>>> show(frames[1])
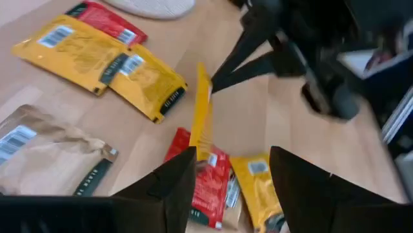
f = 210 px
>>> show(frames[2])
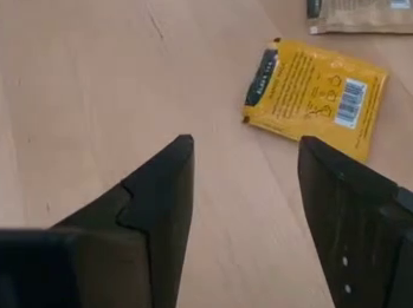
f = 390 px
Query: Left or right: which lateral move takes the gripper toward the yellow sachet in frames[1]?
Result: left
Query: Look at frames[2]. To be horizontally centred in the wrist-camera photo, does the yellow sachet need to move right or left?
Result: left
